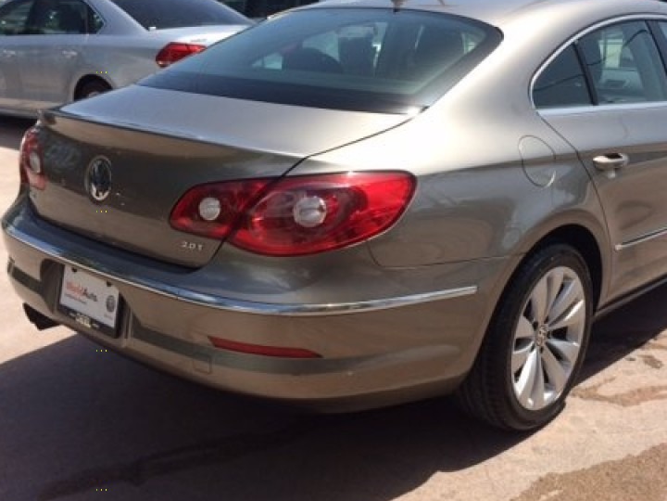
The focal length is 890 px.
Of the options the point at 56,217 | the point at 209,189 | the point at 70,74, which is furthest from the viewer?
the point at 70,74

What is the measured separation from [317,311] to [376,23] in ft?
5.03

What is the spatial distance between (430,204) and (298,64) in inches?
41.6

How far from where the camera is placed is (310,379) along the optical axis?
8.38ft

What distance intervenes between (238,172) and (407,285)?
0.59 metres

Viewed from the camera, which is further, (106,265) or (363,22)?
(363,22)

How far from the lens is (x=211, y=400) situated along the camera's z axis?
3567mm

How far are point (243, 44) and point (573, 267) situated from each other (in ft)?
5.51

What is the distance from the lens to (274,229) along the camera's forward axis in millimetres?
2496

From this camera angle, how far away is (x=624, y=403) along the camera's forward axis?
3.52m

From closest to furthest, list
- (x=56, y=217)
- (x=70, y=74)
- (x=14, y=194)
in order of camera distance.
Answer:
(x=56, y=217)
(x=14, y=194)
(x=70, y=74)

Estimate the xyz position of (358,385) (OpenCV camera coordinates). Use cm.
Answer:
(7, 40, 263)

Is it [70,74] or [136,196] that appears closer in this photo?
[136,196]

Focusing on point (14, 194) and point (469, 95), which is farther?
point (14, 194)

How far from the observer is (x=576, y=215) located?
10.3 feet

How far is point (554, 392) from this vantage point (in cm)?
331

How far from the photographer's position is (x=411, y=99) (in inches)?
113

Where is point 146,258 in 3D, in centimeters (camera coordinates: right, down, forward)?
(-57, 2, 277)

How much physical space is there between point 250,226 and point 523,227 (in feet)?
3.05

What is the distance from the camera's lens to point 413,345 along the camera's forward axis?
269cm

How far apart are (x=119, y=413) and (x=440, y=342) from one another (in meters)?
1.39

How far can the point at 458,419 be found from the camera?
11.2 ft

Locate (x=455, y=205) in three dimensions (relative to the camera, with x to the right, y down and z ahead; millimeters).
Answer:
(372, -137, 2697)
